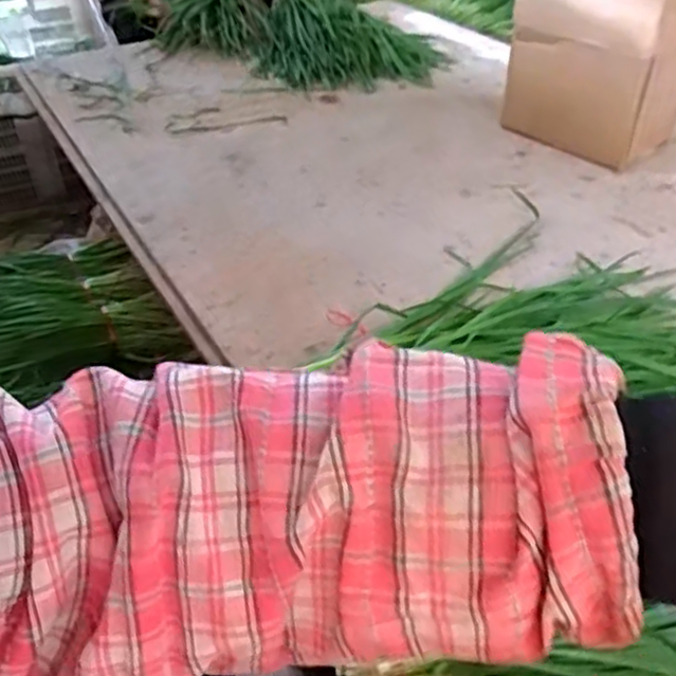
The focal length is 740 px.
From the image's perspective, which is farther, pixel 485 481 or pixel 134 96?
pixel 134 96

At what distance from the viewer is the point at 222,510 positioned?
23.8 cm

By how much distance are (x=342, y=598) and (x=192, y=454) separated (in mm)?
67

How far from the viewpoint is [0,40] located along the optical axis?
2106 mm

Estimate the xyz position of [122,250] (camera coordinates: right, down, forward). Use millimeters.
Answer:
(-362, -147, 1226)

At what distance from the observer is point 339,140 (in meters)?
1.132

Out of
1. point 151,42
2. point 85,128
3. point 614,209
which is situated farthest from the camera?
point 151,42

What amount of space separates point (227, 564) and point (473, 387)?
0.097m

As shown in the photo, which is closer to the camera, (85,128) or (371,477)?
(371,477)

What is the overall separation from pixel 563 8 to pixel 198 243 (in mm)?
597

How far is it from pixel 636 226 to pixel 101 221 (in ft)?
3.591

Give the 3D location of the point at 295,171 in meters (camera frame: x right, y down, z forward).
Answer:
(-0.062, -0.238, 1.074)

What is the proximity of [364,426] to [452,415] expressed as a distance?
0.027 meters

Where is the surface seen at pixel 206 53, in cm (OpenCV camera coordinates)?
(-26.7, -57.5, 150.6)

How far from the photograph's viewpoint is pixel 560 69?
1.102m

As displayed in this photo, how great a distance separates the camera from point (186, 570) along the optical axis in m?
0.231

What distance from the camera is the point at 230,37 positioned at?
1.512 meters

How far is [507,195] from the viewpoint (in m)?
1.047

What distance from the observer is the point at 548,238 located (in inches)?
37.67

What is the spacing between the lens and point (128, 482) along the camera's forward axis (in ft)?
0.763

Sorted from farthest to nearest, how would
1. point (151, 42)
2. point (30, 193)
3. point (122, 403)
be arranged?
point (30, 193) → point (151, 42) → point (122, 403)

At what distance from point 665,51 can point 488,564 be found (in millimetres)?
1011

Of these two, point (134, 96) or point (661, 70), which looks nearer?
point (661, 70)
